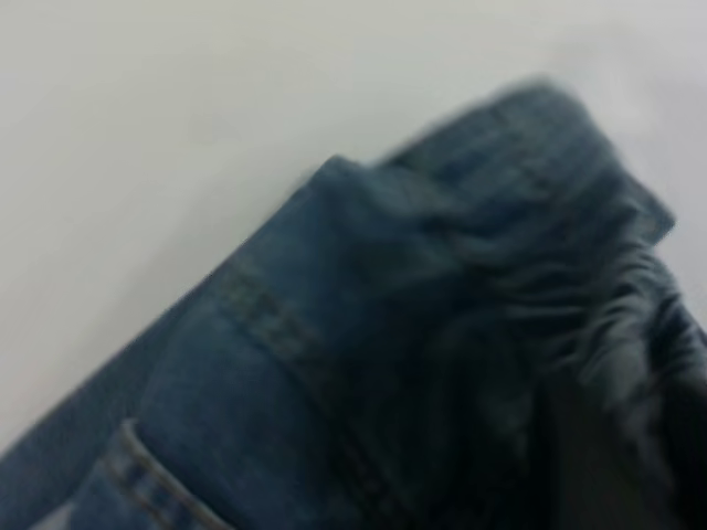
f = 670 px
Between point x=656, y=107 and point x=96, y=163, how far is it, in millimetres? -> It comes to 238 mm.
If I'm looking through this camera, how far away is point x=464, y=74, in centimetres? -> Around 30 cm.
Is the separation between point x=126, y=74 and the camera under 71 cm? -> Yep
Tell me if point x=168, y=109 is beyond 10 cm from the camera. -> Yep
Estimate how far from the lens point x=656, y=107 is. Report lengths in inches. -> Maybe 12 in.
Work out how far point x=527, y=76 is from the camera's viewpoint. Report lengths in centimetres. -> It's roughly 30 cm from the lens.
